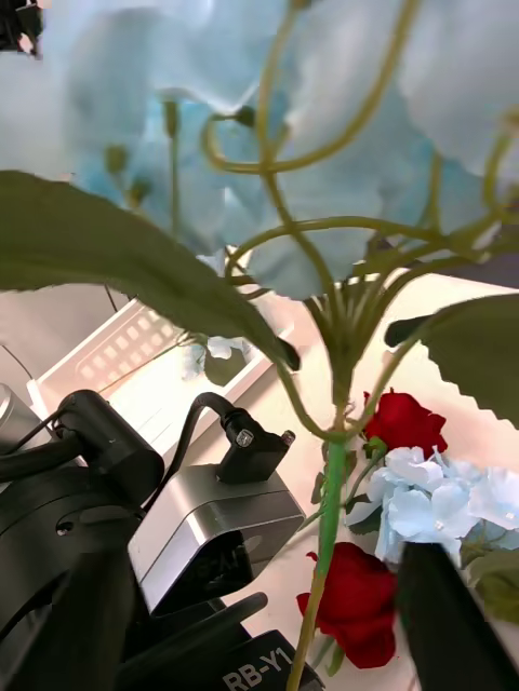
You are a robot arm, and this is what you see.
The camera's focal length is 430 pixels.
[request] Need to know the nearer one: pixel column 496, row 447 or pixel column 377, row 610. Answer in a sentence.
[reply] Pretty sure it's pixel column 377, row 610.
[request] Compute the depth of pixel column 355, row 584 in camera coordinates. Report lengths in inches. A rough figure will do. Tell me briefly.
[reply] 13in from the camera.
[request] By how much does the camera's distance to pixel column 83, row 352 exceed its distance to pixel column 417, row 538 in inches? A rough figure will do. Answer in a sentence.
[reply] My estimate is 16in.
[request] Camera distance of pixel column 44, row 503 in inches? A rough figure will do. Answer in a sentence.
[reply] It's 8in away.
